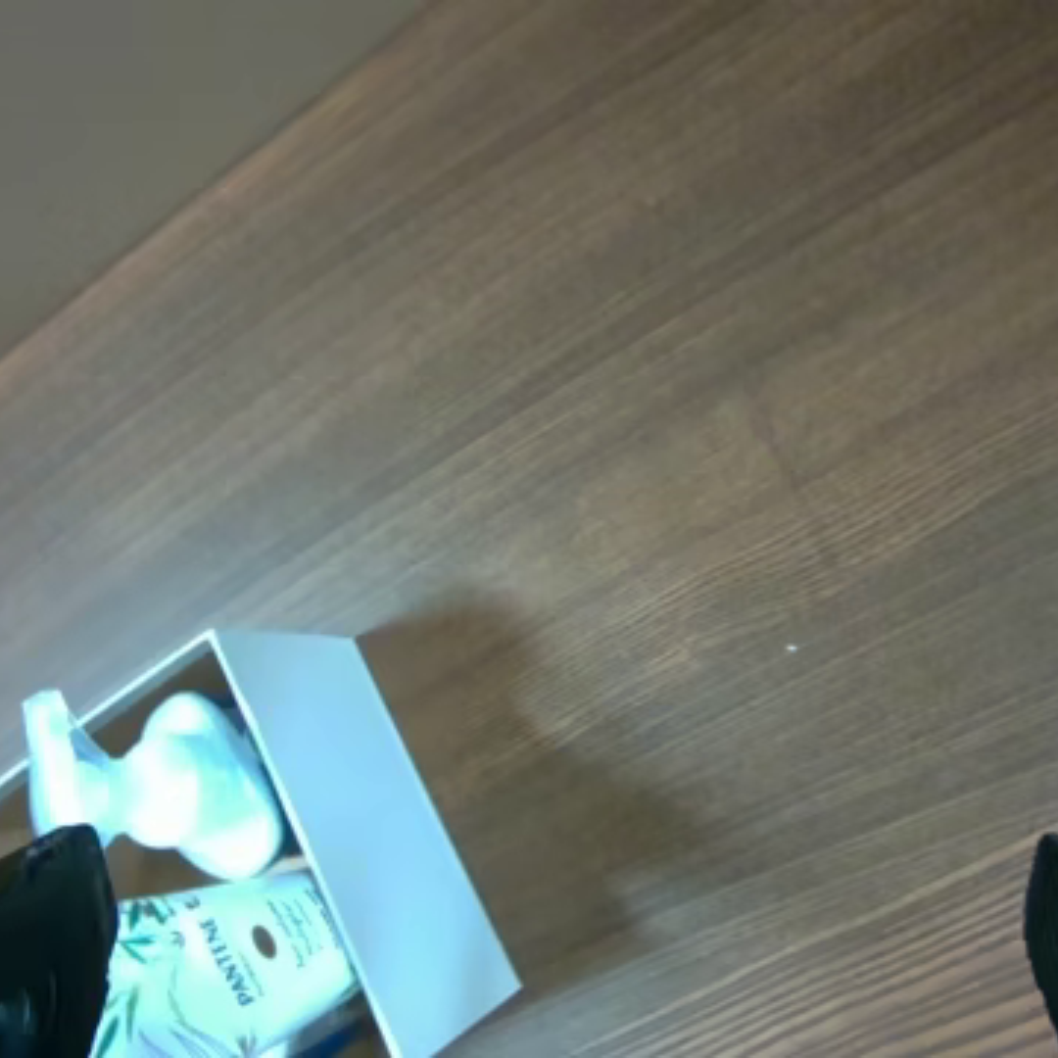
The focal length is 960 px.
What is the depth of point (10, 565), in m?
0.570
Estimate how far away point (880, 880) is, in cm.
38.5
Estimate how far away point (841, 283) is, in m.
0.426
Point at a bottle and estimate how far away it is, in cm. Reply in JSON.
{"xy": [180, 794], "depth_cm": 35.3}
